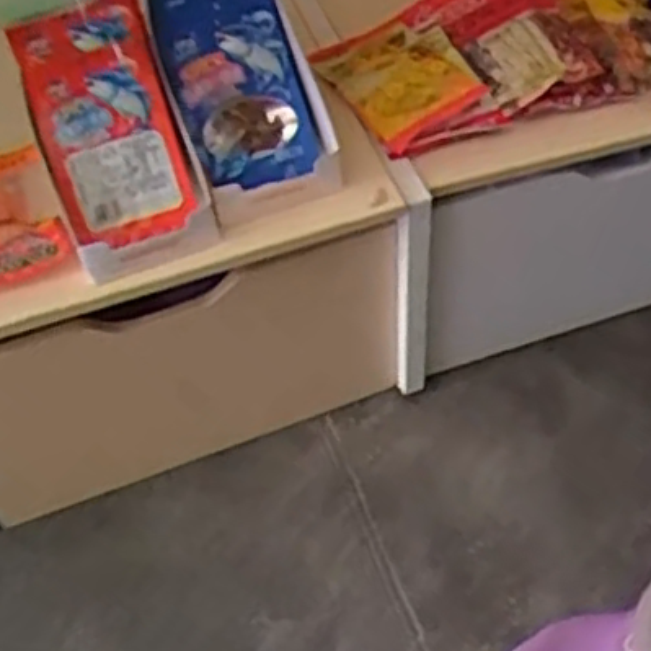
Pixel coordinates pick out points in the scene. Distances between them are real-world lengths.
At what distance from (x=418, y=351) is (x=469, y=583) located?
0.835ft

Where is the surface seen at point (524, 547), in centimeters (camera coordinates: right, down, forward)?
(21.6, 24.0, 104.1)

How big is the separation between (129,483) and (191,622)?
191 mm

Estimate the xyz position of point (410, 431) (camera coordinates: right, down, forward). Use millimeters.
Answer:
(97, 122, 1111)

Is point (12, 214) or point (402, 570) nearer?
point (12, 214)

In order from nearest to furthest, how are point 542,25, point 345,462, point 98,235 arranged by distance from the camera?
point 98,235 → point 542,25 → point 345,462

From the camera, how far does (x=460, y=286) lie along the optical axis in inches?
42.11

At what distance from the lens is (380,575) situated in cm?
101.8

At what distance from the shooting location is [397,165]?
0.913 metres

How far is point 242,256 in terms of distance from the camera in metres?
0.887

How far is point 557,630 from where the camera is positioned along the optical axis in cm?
95.5

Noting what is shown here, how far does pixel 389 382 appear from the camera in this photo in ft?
3.740

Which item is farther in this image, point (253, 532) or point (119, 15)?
point (253, 532)

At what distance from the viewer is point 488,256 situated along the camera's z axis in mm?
1082

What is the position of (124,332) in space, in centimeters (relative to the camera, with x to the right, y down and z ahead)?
(-18.4, 0.6, 89.4)

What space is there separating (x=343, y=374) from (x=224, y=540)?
228mm

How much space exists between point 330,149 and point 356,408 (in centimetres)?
35.4

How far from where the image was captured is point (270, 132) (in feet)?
2.955

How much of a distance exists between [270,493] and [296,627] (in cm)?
15.3

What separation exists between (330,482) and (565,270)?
37.1 cm

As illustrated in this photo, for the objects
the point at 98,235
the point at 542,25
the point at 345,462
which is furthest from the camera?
the point at 345,462

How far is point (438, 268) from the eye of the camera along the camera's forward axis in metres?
1.035
